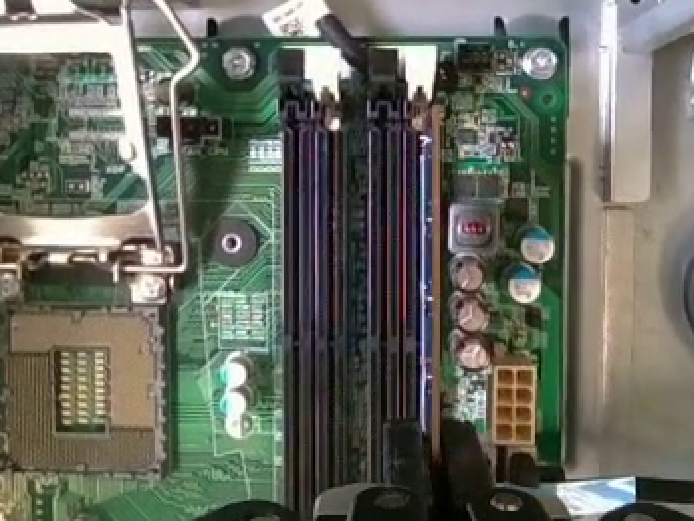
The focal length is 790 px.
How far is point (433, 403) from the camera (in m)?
0.172
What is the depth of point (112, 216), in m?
0.185
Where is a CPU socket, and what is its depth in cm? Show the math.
Pixel: (84, 385)
Endpoints: (82, 312), (82, 470)
Apparent span = 470 - 312 = 158 px
Real span ≈ 4.0 cm
Depth = focal length × real span / apparent span = 790 × 4.0 / 158 = 20.0 cm
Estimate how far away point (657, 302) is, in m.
0.201
